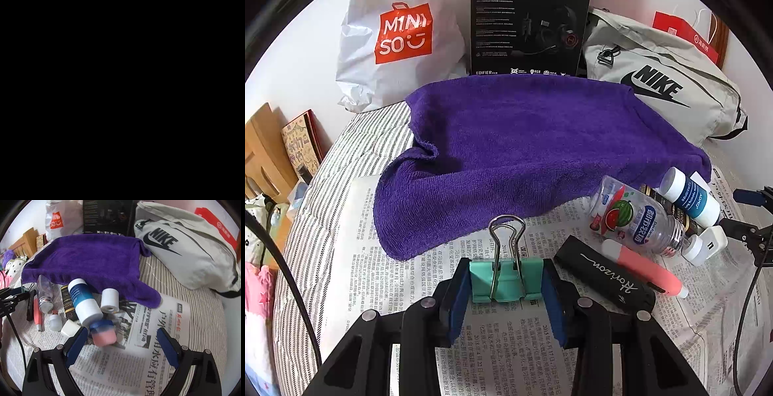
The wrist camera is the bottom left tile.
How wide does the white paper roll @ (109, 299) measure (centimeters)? About 2.7 centimeters
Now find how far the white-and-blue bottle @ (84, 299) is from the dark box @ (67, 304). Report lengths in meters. About 0.046 meters
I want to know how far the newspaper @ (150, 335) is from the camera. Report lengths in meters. About 0.138 meters
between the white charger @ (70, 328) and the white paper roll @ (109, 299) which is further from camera The white paper roll
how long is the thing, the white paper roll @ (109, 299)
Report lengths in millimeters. About 40 millimeters
